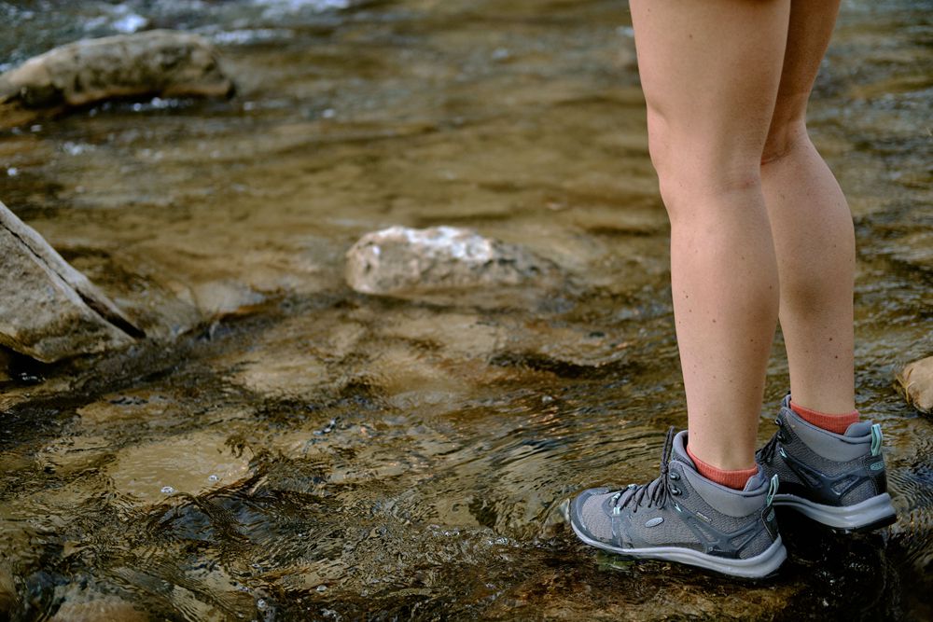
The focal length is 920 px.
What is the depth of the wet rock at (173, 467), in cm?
201.0
